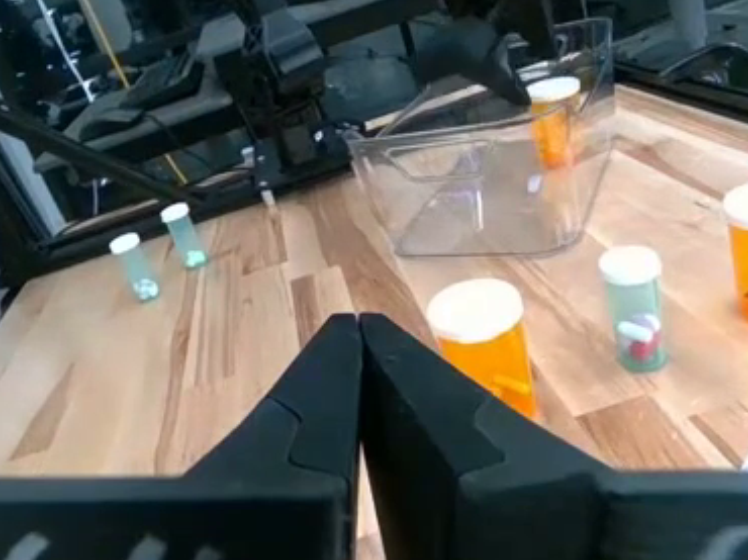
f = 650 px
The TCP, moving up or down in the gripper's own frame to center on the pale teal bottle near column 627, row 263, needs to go 2.9 inches down.
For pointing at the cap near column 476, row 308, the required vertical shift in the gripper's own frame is down.
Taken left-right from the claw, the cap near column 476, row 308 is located 2.9 inches right.
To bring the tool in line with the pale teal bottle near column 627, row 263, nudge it right.
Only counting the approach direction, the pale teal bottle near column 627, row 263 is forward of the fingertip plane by 7.7 inches.
